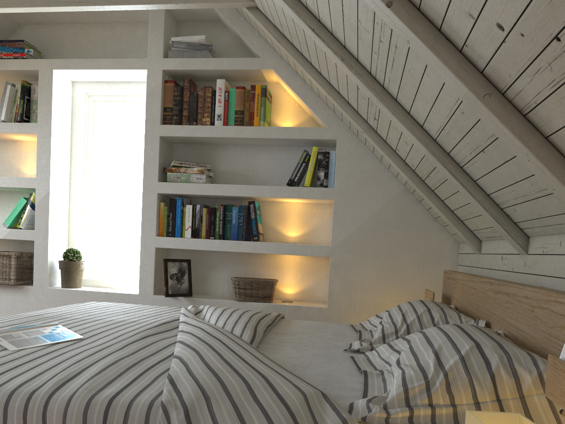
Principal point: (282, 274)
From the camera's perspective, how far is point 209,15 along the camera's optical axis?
2.89 metres

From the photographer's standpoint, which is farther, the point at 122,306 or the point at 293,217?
the point at 293,217

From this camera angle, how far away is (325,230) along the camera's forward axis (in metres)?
2.93

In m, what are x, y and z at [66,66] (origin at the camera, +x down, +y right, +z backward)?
(-1.25, -1.30, -2.92)

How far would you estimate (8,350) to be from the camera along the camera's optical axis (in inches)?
51.2

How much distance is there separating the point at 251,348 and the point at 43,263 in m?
2.21

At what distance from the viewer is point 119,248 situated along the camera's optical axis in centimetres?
331

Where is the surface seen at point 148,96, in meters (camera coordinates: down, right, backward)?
(-1.05, -0.79, -2.85)

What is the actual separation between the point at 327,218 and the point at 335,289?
0.46m

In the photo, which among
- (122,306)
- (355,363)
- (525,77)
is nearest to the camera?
(525,77)

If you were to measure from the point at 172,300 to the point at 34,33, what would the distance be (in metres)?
1.99

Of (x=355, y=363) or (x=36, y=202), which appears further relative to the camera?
(x=36, y=202)

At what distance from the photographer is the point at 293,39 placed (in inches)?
84.3

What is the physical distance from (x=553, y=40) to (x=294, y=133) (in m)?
2.07

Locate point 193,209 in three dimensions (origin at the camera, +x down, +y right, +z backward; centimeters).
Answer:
(-39, -53, -288)

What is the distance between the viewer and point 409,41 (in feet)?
3.43

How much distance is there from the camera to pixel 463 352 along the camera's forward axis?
1.04 meters

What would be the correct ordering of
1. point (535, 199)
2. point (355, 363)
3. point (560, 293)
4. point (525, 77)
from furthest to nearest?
point (355, 363) > point (535, 199) > point (560, 293) > point (525, 77)

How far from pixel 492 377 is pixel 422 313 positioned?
0.74 meters

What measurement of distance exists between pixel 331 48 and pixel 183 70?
148 centimetres

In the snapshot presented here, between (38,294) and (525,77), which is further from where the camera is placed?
(38,294)

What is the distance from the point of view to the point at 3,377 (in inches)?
42.5

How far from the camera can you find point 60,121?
304cm
